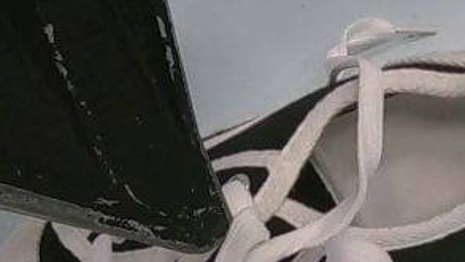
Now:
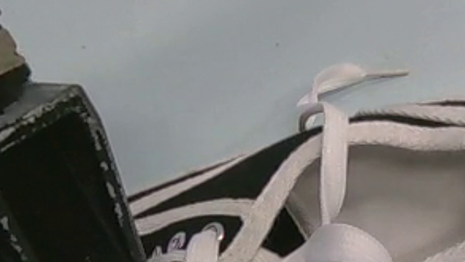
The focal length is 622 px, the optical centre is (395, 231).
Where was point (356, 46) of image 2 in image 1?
[383, 7]
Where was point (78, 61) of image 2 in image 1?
hidden
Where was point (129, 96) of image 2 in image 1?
hidden
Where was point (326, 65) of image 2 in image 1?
[352, 27]
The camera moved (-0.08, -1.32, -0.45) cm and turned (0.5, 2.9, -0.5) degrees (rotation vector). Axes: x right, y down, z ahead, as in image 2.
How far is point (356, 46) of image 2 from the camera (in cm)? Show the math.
Match in image 1: (383, 7)
Lens distortion: small
With the camera's turn undone = (383, 7) rotated by (-0.5, -2.9, 0.5) degrees = (353, 12)
Shift in y = 12 - 46 = -34 px
Pixels from centre = 12 - 231 = -219 px
Depth = (focal length × move down - pixels from centre × move ahead) / shift = (622 × (-1.32) - (-219) × (-0.45)) / (-34) = (-821.04 - 98.55) / (-34) = -919.59 / (-34) = 27.0 cm
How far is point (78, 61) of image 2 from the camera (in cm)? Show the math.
Match in image 1: hidden, so can't triangulate
Depth ≈ 26.4 cm
